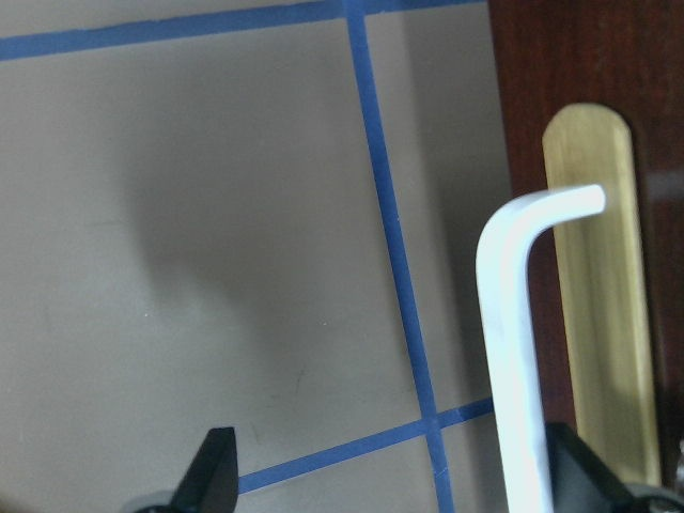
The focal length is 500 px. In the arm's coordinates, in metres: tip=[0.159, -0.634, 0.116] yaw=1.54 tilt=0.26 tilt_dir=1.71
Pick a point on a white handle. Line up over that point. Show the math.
White handle: pixel (511, 230)
Going straight down, the gripper lands at: (314, 349)
Offset right in the image ≈ 0.021 m
Offset up in the image ≈ 0.066 m
Image right, in the arm's axes = (cos(yaw), sin(yaw)) = (cos(1.54), sin(1.54)) = (0.031, 1.000)
Image up, in the arm's axes = (-sin(yaw), cos(yaw)) = (-1.000, 0.031)
Move = offset right × image right + offset up × image up = 0.021 × (0.031, 1.000) + 0.066 × (-1.000, 0.031) = (-0.065, 0.023) m
Goal = tip + move = (0.159, -0.634) + (-0.065, 0.023) = (0.094, -0.611) m
Length of the move = √((-0.065)² + 0.023²) = 0.069 m
Lined up to begin with (within 0.02 m)? 0.069 ≥ 0.02, so no
